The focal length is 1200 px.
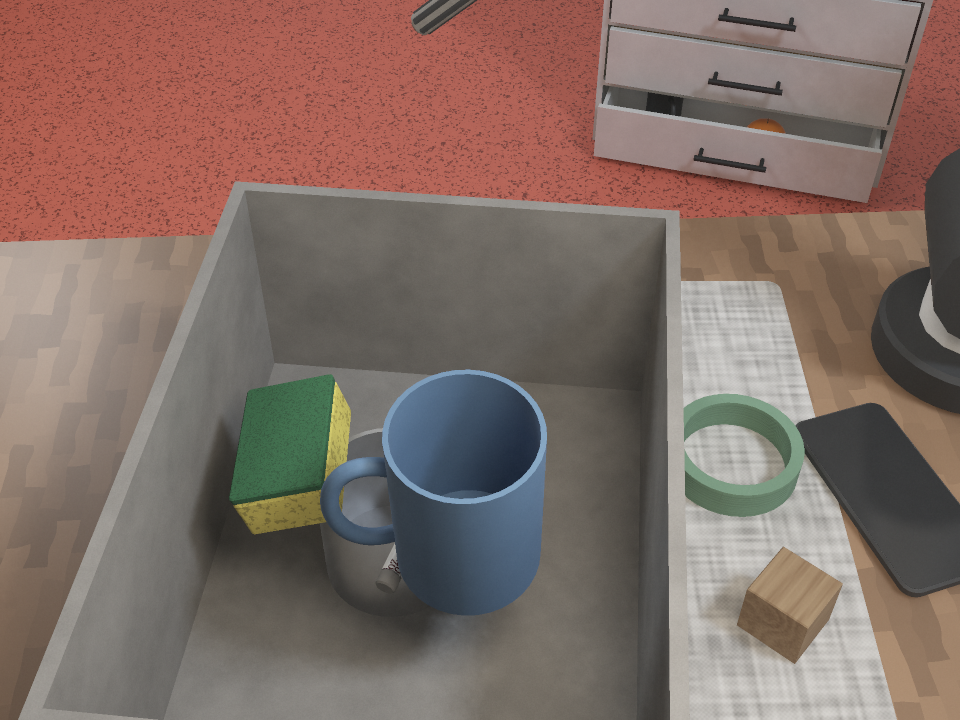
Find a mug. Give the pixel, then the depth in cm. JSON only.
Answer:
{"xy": [457, 459], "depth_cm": 68.7}

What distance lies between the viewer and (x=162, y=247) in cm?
102.8

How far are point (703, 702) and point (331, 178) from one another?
5.660 feet

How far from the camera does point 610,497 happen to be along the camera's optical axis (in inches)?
32.94

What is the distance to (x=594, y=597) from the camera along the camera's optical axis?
0.780 metres

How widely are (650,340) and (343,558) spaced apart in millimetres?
268

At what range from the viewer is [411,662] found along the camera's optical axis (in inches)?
29.37

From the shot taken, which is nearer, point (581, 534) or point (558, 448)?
point (581, 534)

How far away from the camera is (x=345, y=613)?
771 millimetres

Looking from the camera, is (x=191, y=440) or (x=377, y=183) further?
(x=377, y=183)

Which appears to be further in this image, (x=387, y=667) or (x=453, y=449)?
(x=387, y=667)

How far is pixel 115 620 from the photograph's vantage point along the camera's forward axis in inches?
24.64

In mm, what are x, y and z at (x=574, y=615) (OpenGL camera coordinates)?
(61, -164, -770)

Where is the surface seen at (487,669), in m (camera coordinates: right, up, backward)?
(0.005, -0.192, -0.743)

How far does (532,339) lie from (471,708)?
278mm

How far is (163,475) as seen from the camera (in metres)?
0.685

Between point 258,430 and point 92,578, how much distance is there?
0.542 ft

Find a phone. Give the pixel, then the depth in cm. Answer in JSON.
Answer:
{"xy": [888, 495], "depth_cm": 83.2}

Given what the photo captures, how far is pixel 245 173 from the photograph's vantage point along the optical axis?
231.8 cm
